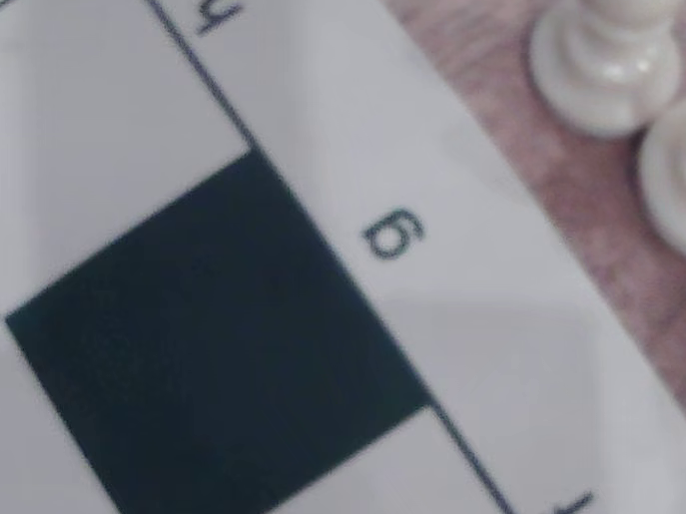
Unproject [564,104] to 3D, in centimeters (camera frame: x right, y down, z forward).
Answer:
(2.7, -1.9, 14.7)

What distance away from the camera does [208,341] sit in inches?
5.64

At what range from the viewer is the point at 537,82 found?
14.9cm

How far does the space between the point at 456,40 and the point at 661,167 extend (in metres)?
0.031

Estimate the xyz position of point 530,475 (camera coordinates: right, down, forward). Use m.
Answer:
(0.021, 0.025, 0.137)

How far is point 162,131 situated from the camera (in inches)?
5.93

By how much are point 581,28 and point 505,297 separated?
0.033 m

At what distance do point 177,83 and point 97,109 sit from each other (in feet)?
0.035

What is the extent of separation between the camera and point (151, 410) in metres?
0.141

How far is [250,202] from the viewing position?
0.484 feet

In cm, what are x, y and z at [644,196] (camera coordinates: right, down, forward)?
(3.6, -0.8, 14.4)

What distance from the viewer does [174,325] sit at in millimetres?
144

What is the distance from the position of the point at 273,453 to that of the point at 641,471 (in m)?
0.042

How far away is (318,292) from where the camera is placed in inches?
5.67

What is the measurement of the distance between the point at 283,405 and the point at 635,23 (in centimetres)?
5.9

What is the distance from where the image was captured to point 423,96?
0.491ft

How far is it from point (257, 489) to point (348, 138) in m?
0.043

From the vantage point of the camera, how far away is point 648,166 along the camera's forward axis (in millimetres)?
143
